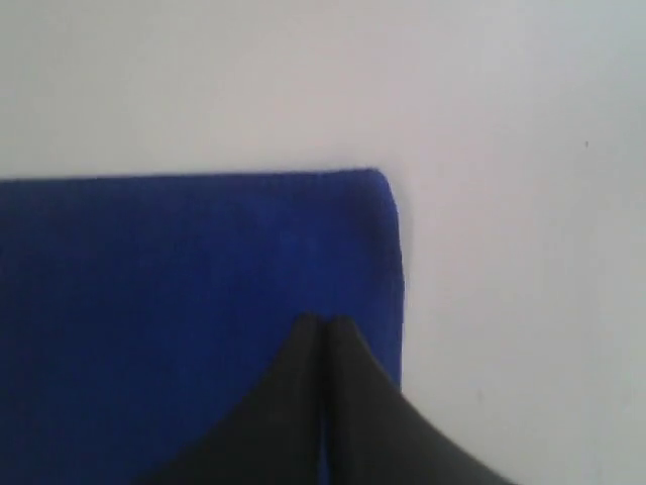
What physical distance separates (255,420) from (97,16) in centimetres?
20.0

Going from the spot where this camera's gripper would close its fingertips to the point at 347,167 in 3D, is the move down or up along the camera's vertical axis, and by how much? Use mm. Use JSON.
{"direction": "up", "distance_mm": 55}

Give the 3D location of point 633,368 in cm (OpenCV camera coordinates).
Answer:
(13.0, 6.1, 20.9)

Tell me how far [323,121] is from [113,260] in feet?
0.34

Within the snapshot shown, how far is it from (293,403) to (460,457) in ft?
0.09

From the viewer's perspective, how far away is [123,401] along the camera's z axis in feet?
0.63

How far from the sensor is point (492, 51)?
222mm

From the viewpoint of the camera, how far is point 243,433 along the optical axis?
70 mm

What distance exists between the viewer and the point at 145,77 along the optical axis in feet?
0.69

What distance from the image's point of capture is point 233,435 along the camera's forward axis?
6.9cm

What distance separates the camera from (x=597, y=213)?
216 millimetres

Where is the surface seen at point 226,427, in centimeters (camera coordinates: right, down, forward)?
(-1.4, 2.9, 7.1)

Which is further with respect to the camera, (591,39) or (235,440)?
(591,39)

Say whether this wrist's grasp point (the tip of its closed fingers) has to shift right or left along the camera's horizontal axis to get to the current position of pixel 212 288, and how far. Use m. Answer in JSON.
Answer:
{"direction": "left", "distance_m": 0.043}

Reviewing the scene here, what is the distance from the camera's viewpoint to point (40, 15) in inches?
8.30

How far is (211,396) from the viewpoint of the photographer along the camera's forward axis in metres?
0.20

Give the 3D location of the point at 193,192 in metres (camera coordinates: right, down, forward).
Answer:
(-0.053, -0.012, 0.204)

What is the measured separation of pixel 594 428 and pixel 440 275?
0.09 m

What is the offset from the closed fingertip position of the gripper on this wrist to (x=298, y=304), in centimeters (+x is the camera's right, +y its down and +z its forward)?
(-0.9, 0.2, 8.1)

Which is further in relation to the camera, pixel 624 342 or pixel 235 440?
pixel 624 342

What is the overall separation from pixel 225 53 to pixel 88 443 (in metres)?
0.17

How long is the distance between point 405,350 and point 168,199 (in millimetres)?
115

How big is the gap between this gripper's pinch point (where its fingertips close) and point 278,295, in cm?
8.3

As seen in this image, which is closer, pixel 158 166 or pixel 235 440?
pixel 235 440

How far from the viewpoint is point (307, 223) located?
20.5 centimetres
